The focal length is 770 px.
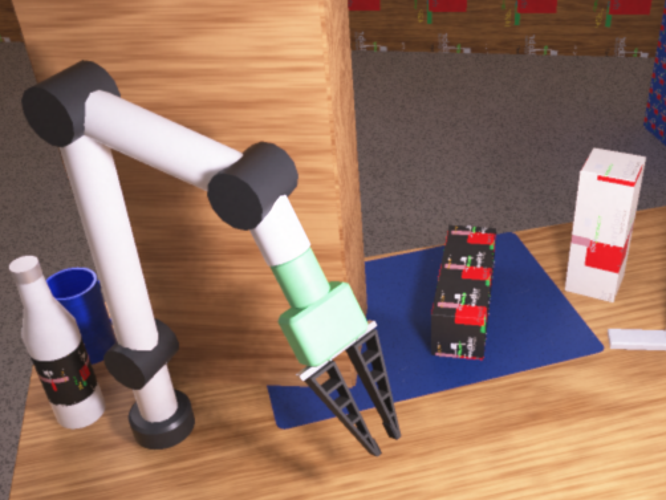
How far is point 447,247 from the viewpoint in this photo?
1.10 m

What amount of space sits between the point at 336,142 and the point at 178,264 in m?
0.25

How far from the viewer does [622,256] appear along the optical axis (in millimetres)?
1049

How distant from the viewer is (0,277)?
2419 millimetres

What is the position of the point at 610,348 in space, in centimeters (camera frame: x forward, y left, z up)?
(100.3, -36.7, -13.0)

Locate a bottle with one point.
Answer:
(56, 349)

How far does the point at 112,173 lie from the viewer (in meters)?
0.74

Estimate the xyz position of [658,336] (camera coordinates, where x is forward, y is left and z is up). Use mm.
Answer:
(1001, -430, -114)

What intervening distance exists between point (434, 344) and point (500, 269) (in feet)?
0.71

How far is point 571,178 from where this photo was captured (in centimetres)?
264.8

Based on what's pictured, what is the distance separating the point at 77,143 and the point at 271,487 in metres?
0.43

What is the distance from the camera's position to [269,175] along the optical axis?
67.2 centimetres

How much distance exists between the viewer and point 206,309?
3.083 ft

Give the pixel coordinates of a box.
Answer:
(463, 293)

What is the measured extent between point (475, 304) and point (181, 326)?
372mm

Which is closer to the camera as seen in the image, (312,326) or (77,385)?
(312,326)

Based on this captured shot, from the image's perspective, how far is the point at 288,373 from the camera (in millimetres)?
985
